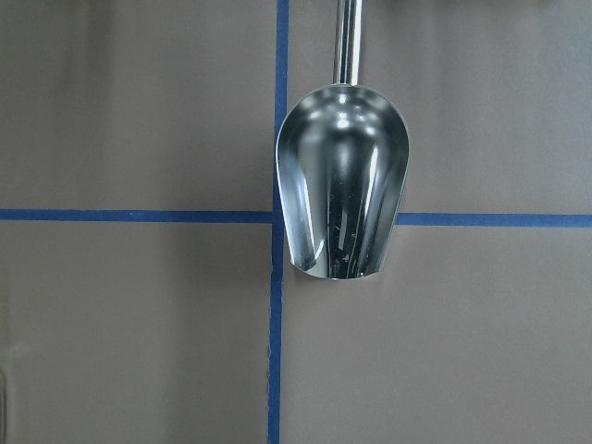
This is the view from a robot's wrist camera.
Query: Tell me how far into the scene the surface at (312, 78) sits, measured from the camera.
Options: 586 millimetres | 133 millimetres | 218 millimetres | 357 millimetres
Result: 357 millimetres
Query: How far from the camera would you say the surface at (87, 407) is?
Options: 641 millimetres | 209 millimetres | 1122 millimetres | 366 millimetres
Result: 366 millimetres
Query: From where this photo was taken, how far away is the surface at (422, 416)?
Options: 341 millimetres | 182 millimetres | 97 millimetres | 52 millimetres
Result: 341 millimetres
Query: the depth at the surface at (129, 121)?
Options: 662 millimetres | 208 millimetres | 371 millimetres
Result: 371 millimetres
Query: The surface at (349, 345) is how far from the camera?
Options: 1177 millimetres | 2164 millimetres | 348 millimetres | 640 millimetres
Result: 348 millimetres
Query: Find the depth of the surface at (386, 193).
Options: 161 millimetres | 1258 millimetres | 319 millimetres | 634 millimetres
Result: 319 millimetres
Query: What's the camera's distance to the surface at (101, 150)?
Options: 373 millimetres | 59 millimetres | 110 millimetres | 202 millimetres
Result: 373 millimetres
